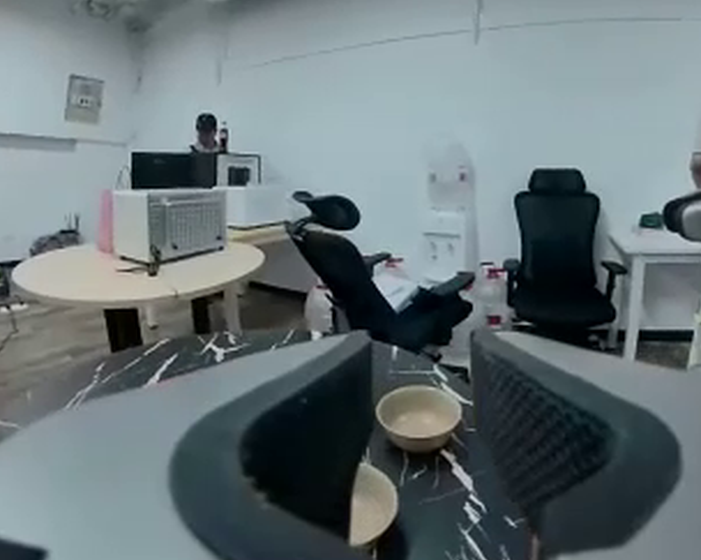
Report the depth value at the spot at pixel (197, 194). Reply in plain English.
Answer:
4.6 feet.
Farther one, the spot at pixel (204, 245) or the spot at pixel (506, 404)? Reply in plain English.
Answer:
The farther one is the spot at pixel (204, 245).
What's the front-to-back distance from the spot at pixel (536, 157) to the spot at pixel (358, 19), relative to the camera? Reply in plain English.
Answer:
I'd say 1.1 feet.
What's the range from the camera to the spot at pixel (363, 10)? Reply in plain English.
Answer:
Depth: 7.2 feet.
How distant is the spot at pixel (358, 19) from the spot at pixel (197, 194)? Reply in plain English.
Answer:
That's roughly 6.4 feet.
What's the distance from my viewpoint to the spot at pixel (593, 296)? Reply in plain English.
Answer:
Estimated at 5.4 feet.
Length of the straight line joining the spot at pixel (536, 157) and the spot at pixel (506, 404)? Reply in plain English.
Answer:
The distance is about 7.4 feet.
